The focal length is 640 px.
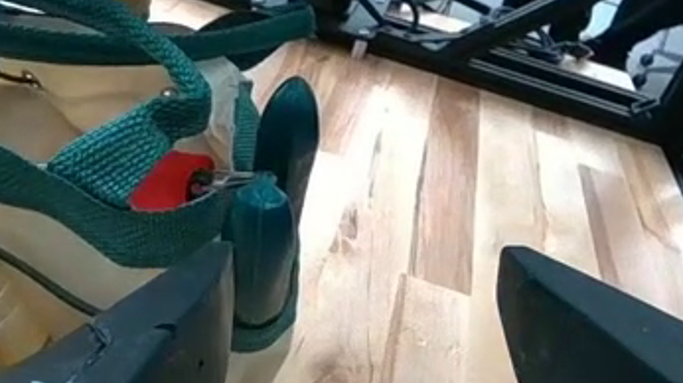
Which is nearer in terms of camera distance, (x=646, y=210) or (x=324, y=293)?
(x=324, y=293)

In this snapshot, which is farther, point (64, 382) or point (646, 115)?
point (646, 115)

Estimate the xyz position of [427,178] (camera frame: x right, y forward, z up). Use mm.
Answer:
(64, 488, 10)

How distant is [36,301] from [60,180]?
3.9 cm

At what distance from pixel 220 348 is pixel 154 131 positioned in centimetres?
5.6

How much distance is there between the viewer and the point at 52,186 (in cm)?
13.1

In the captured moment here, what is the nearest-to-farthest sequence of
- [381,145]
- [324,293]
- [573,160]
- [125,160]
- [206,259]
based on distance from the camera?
[206,259], [125,160], [324,293], [381,145], [573,160]

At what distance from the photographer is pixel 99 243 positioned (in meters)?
0.140

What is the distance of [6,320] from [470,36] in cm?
55.4

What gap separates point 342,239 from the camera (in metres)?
0.403

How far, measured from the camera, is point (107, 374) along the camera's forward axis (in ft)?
0.208

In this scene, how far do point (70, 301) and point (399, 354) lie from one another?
220mm

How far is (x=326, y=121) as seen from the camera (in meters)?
0.517

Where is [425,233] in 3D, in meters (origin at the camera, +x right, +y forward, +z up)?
(0.055, 0.431, -0.028)

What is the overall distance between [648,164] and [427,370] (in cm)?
38.6

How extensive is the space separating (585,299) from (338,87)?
501mm

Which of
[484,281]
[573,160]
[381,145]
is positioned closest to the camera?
[484,281]

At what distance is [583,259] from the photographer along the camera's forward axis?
1.498ft

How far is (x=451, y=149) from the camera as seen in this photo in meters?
0.535

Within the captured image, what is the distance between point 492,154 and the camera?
0.544m

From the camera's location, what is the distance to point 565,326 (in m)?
0.085

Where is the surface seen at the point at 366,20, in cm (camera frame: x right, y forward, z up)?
(2.4, 64.8, 17.4)
